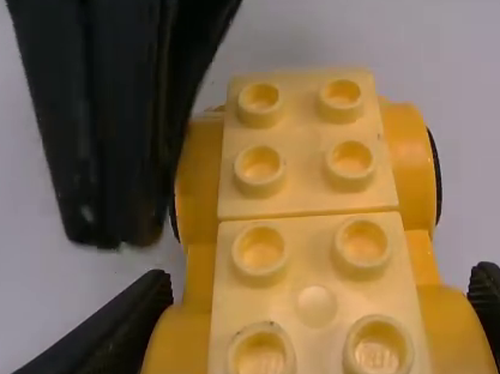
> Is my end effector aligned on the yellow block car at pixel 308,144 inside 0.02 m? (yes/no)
no
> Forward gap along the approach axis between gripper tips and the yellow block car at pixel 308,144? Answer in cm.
0.8 cm along the approach axis.
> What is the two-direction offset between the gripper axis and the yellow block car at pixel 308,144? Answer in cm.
Shift 0.2 cm left and 3.0 cm up.
